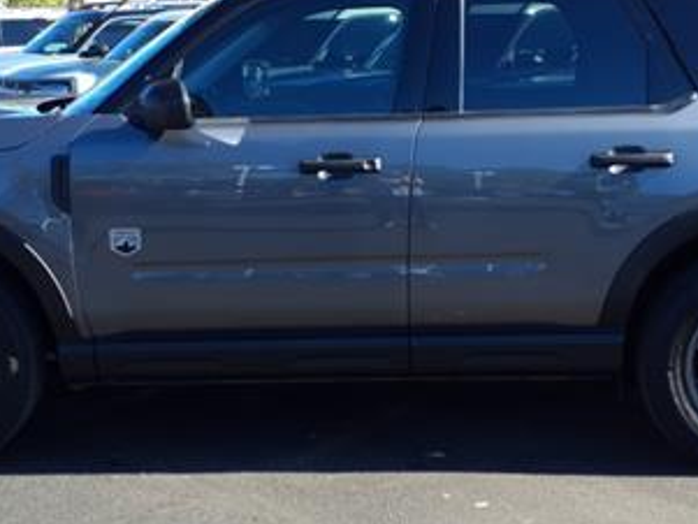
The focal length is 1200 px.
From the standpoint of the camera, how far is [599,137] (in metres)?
4.29

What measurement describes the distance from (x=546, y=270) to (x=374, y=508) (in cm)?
105

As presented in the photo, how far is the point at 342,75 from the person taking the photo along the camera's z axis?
4.45 metres

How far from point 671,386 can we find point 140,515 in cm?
198

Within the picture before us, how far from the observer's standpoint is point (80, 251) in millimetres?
4407

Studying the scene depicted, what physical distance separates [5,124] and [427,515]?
2.13m

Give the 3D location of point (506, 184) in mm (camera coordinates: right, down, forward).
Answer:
(567, -280, 4283)

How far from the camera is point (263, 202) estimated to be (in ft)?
14.2

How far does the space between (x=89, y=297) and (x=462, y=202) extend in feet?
4.63

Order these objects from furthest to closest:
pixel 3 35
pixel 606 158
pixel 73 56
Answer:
pixel 3 35 > pixel 73 56 > pixel 606 158

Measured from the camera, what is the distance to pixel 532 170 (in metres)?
4.28

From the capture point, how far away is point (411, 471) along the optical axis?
4.60 metres

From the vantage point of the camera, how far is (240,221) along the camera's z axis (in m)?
4.33

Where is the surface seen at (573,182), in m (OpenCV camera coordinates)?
(0.81, -0.29, 4.28)

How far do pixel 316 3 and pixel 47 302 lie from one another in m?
1.49

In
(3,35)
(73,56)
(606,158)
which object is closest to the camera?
(606,158)

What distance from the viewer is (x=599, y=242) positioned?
433cm

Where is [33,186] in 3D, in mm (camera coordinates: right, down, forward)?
(-1150, -277, 4408)

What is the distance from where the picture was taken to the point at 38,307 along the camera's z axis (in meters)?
4.59

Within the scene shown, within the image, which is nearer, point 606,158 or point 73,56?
point 606,158

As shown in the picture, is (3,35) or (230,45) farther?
(3,35)

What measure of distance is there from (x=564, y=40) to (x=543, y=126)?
1.21 feet

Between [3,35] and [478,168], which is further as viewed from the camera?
[3,35]
